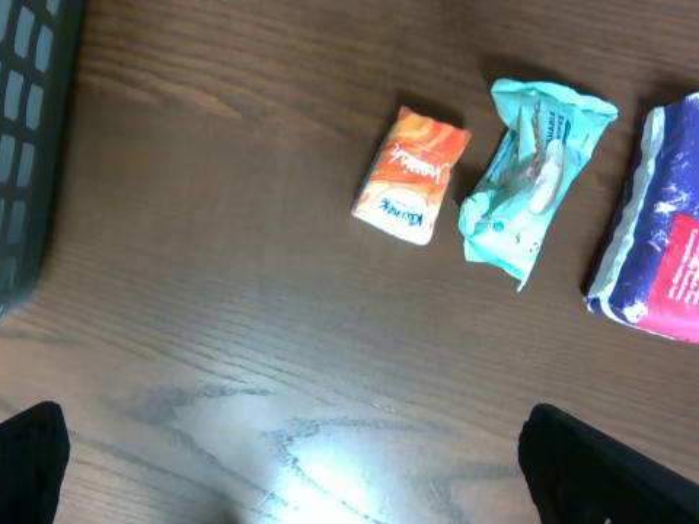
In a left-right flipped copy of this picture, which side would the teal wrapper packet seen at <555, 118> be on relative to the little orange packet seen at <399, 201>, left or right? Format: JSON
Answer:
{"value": "left"}
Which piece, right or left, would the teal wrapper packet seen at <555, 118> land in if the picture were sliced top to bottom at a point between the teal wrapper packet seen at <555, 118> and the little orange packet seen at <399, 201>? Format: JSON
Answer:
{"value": "right"}
